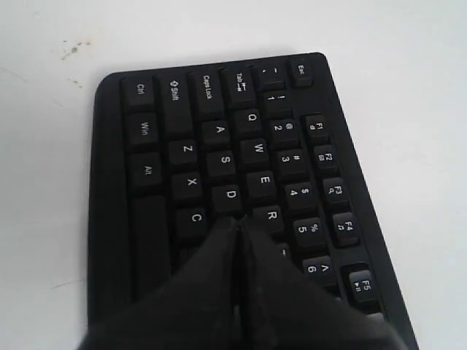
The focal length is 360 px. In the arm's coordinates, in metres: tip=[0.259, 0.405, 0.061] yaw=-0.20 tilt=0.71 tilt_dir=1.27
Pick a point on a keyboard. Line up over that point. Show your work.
Keyboard: pixel (198, 144)
Spot straight below the gripper: (220, 273)
Gap right in the image ≈ -0.014 m
Gap up in the image ≈ 0.066 m
Image right, in the arm's axes = (cos(yaw), sin(yaw)) = (cos(-0.20), sin(-0.20)) = (0.980, -0.199)
Image up, in the arm's axes = (-sin(yaw), cos(yaw)) = (0.199, 0.980)
Move = gap right × image right + gap up × image up = -0.014 × (0.980, -0.199) + 0.066 × (0.199, 0.980) = (-0.001, 0.067) m
Target = tip + move = (0.259, 0.405) + (-0.001, 0.067) = (0.258, 0.472) m
Distance to move = √((-0.001)² + 0.067²) = 0.067 m
Lined up already (within 0.02 m)? 0.067 ≥ 0.02, so no
